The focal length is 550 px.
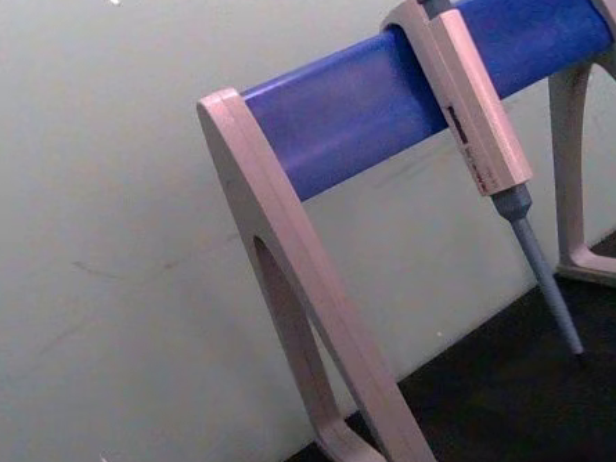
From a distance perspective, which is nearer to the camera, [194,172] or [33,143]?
[33,143]

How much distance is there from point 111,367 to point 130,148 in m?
0.153

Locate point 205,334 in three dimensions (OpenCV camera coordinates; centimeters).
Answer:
(-7.5, 7.5, 39.7)

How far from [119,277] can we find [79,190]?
65 mm

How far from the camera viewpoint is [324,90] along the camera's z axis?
0.231 meters

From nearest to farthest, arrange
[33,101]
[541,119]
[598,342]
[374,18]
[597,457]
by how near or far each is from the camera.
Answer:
[597,457], [33,101], [598,342], [374,18], [541,119]

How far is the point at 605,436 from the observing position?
0.300 metres

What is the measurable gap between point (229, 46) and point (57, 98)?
0.118m

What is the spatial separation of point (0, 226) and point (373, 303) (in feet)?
0.895

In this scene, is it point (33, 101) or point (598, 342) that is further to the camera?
point (598, 342)

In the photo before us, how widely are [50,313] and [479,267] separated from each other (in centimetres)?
33.6

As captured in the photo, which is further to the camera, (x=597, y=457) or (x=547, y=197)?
(x=547, y=197)

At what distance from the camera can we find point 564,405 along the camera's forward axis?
13.06 inches

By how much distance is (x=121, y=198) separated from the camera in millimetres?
358

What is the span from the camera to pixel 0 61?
1.058 feet

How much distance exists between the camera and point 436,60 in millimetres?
233

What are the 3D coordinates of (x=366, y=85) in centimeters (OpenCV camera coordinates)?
(2.5, -6.3, 23.5)

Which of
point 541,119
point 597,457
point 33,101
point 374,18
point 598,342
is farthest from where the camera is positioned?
point 541,119

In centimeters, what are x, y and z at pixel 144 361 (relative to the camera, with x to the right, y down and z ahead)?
(-11.7, 9.3, 38.5)

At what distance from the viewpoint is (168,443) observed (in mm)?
401

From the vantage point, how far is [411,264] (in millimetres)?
445

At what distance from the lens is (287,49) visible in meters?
0.382

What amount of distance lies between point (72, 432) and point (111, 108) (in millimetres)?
226
